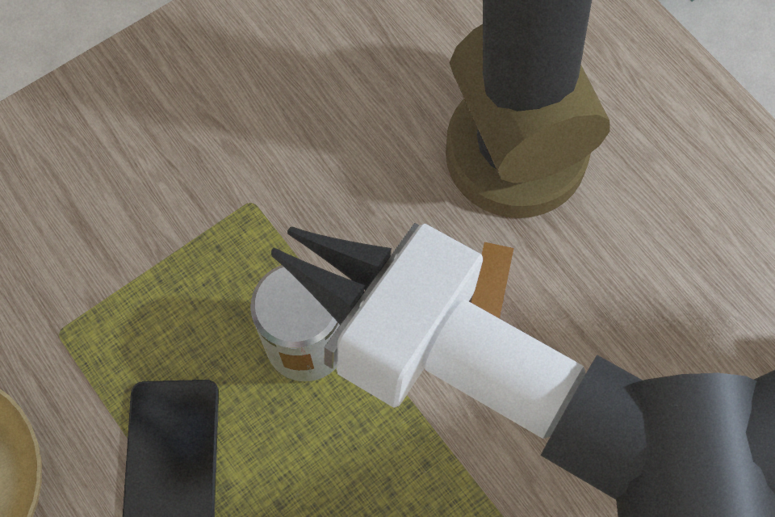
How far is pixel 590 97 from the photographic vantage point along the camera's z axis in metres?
0.88

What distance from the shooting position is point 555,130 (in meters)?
0.87

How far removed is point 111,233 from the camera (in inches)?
39.60

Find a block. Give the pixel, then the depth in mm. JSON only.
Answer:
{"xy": [492, 278], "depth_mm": 942}

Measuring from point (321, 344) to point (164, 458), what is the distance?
7.14 inches

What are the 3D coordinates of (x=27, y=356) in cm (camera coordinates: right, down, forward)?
(-32.6, 8.9, 96.1)

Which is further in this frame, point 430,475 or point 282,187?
point 282,187

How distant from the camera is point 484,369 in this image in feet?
1.77

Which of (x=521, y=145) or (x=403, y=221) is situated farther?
(x=403, y=221)

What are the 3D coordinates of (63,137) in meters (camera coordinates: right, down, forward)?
(-0.320, -0.119, 1.045)

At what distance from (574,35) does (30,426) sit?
53.9cm

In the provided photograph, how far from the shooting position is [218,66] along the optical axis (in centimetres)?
107.3

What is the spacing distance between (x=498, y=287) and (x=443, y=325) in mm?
398

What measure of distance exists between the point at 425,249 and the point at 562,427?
0.12 m

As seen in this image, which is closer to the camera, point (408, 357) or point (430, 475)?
point (408, 357)

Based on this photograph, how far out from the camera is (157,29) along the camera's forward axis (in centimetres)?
109.0

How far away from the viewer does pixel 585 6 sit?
757 mm

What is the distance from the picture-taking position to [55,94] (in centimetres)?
106.3
